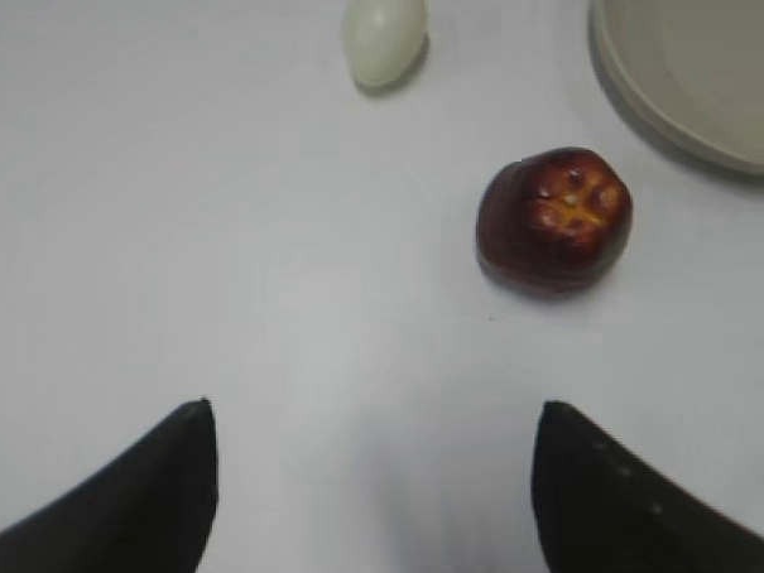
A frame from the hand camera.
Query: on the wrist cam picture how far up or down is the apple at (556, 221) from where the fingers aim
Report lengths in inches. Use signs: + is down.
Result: -0.2
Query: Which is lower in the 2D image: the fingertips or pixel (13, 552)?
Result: pixel (13, 552)
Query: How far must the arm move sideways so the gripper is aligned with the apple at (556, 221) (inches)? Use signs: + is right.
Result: 3.1
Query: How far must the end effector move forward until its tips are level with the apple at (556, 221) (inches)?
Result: 6.2
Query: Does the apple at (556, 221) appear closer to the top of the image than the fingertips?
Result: yes
